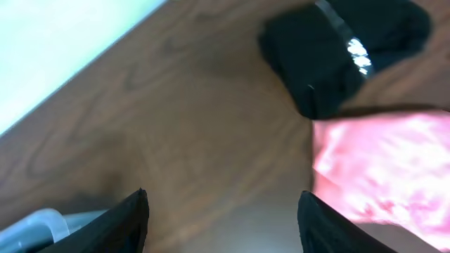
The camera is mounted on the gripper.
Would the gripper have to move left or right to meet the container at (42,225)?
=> Confirmed: left.
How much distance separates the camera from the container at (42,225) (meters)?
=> Close to 0.24 metres.
